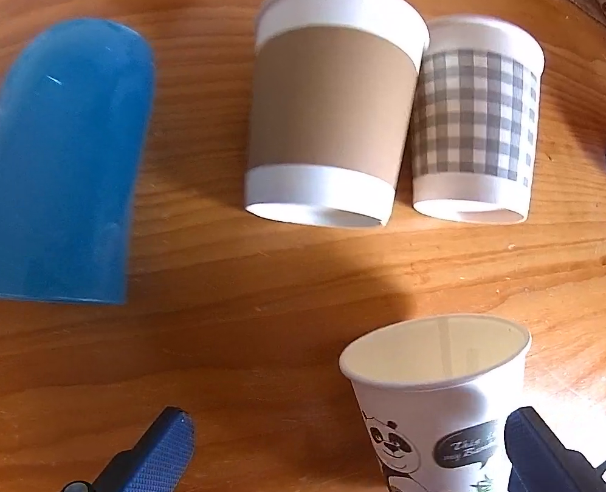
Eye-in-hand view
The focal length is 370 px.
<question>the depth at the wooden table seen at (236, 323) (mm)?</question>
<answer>150 mm.</answer>
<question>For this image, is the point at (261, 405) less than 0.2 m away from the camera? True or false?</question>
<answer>True.</answer>
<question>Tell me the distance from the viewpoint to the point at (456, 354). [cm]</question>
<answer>I'd say 11.3 cm.</answer>
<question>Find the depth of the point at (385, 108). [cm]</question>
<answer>Its depth is about 11.8 cm.</answer>
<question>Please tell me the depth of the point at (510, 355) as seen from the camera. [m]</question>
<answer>Close to 0.103 m.</answer>
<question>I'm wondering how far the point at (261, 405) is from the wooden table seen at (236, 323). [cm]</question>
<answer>Just about 3.6 cm.</answer>
